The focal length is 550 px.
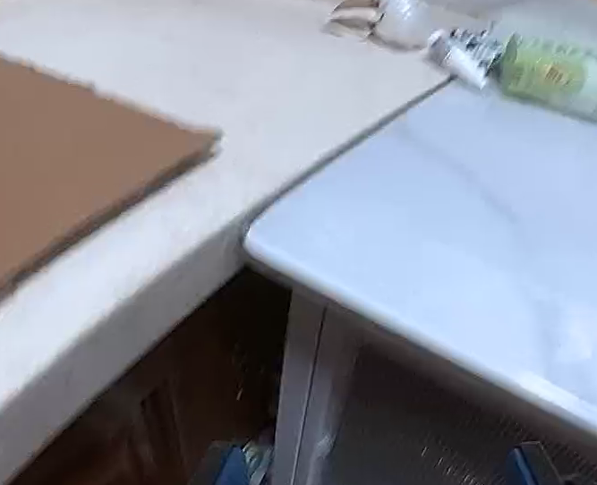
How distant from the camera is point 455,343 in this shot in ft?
0.774

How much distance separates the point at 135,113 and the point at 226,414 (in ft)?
0.771

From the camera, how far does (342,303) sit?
0.254 meters

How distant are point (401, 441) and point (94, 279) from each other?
218mm

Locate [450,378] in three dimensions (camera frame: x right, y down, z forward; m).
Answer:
(0.067, 0.060, 0.235)

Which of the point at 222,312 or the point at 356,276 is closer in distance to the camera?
the point at 356,276

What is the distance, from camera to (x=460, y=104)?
1.440 feet

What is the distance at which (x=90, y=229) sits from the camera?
0.260 metres

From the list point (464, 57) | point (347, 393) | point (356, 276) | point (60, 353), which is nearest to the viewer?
point (60, 353)

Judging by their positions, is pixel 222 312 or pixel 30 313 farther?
pixel 222 312

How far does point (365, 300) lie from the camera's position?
0.252 metres

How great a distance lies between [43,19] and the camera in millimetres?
529

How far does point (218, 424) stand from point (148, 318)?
0.198 metres

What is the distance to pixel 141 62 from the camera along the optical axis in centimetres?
43.2

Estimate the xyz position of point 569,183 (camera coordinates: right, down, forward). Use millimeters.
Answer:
(189, -45, 359)

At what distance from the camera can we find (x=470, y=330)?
243mm

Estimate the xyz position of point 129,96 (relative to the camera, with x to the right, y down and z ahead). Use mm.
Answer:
(-123, -106, 380)

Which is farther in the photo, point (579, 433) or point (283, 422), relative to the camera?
point (283, 422)

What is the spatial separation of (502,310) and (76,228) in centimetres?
20.8

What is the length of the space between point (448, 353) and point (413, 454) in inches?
5.45

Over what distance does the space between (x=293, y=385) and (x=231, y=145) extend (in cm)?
15.4

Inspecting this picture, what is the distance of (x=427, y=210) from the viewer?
0.311 m

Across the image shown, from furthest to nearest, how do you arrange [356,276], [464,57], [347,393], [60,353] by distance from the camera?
[464,57]
[347,393]
[356,276]
[60,353]
